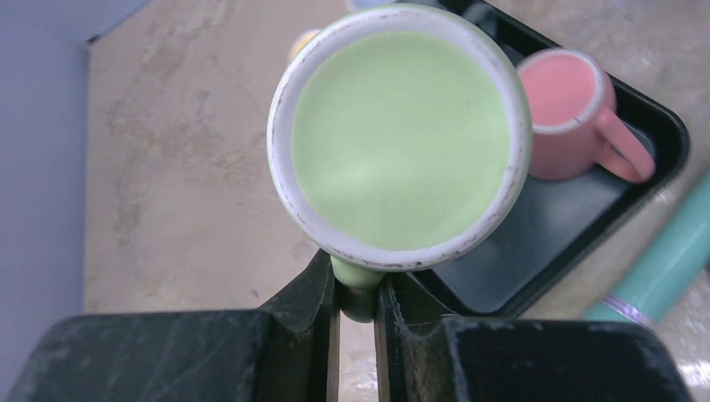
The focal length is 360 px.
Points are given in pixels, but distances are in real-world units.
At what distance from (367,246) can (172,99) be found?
64.5 cm

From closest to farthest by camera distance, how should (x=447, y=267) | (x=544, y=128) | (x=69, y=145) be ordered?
(x=544, y=128) < (x=447, y=267) < (x=69, y=145)

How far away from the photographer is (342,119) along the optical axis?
0.253 feet

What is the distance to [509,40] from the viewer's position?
347 millimetres

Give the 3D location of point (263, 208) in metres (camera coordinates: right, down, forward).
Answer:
(-0.130, 0.003, 0.481)

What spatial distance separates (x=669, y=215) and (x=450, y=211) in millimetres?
302

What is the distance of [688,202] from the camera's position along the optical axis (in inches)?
10.26

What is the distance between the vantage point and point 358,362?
39.2 centimetres

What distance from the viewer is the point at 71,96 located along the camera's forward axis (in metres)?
0.777

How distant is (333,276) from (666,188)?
30.9 centimetres

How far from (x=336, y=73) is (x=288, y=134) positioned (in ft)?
0.054

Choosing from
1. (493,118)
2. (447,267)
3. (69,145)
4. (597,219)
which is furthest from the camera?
(69,145)

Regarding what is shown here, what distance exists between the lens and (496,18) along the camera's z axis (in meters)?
0.340

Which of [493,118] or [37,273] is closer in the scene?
[493,118]

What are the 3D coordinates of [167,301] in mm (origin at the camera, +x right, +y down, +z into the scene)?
(-300, 147, 555)

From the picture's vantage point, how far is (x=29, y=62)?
725 mm

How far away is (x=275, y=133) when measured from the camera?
3.17 inches

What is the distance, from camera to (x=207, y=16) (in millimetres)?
587

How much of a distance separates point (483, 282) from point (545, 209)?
0.086 metres

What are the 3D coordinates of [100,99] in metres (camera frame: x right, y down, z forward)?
(-0.525, -0.215, 0.723)

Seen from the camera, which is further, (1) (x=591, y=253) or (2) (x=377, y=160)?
(1) (x=591, y=253)

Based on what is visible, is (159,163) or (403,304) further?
(159,163)
